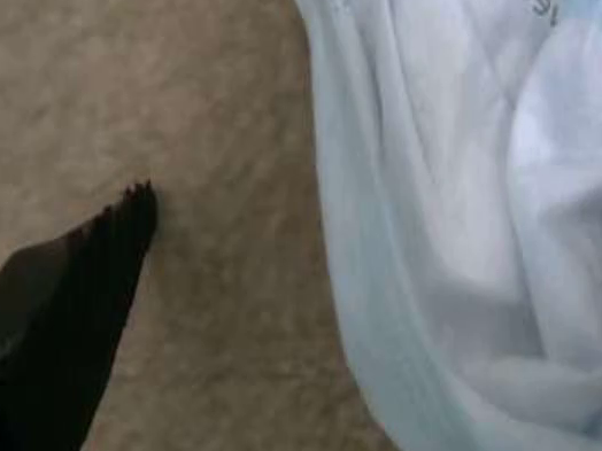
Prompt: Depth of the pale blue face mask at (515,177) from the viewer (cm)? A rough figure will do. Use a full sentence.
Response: The distance between the lens and the pale blue face mask at (515,177) is 11 cm.

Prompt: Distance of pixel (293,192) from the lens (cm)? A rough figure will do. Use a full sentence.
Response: Relative to the camera, pixel (293,192) sits at a depth of 12 cm.

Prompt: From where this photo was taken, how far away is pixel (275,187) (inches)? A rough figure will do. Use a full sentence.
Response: The range from the camera to pixel (275,187) is 5 in.

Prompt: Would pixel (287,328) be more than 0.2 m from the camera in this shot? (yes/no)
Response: No

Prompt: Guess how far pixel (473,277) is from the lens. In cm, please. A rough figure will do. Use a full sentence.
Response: Pixel (473,277) appears at a camera distance of 11 cm.

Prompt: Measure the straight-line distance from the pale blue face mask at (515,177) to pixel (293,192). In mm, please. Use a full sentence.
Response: Pixel (293,192) lies at a distance from the pale blue face mask at (515,177) of about 46 mm.

